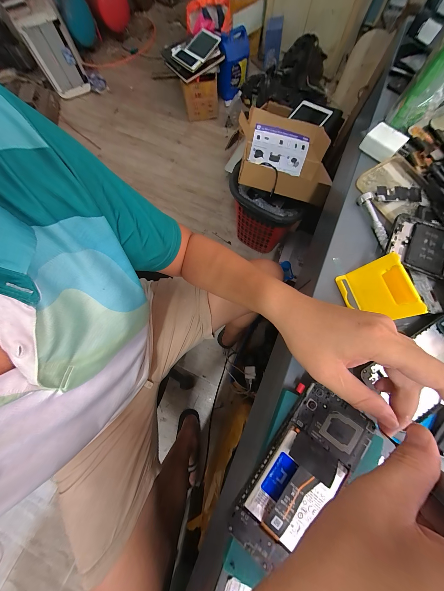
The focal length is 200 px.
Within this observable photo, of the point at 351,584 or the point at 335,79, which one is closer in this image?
the point at 351,584

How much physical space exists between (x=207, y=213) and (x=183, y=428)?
1.103 metres

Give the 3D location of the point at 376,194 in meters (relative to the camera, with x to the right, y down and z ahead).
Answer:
(0.226, -0.147, 0.287)

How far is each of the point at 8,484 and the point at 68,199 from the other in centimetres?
28.7

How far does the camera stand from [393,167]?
0.304 meters

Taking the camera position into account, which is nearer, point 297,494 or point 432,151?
point 297,494

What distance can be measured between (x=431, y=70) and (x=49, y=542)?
1571 mm

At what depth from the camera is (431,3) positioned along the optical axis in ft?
1.032

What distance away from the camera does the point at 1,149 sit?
148 millimetres

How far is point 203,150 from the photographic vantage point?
1329 mm

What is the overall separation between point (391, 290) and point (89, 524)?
2.051ft

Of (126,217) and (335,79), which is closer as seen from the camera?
(126,217)

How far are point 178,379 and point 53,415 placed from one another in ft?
2.004

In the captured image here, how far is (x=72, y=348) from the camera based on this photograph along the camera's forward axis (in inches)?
9.42

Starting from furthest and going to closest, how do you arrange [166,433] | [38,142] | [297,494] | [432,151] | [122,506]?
[166,433] → [122,506] → [432,151] → [297,494] → [38,142]

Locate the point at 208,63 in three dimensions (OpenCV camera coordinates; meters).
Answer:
(-0.076, -1.346, 1.142)

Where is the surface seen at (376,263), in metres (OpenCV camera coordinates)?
(0.182, -0.038, 0.232)

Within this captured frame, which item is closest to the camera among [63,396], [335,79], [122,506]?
[63,396]

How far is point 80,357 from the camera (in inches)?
9.93

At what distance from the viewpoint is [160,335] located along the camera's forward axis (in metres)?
0.475

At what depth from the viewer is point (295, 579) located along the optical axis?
10.5 cm

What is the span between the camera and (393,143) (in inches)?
11.59

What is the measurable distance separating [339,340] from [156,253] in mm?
261
